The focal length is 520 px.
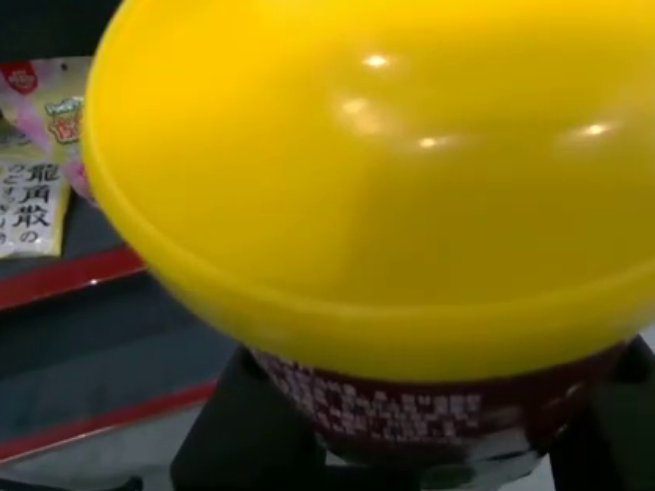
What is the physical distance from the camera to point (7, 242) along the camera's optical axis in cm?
71.2

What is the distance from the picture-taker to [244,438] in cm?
7.9

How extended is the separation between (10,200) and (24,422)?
0.488 meters

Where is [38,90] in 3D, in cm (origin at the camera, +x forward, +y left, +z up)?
(64.0, 32.6, 17.8)

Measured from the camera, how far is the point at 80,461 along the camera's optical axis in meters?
1.039

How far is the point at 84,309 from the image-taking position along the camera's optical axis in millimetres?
1105

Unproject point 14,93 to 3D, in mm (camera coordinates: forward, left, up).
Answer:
(644, 353, 174)

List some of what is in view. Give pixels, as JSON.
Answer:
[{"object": "yellow lid", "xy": [450, 151]}]

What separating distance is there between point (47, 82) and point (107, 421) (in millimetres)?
650

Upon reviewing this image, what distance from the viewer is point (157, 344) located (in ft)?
3.464

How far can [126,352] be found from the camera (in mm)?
1055

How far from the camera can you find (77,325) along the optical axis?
1.093 m

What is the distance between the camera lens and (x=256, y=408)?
3.33 inches
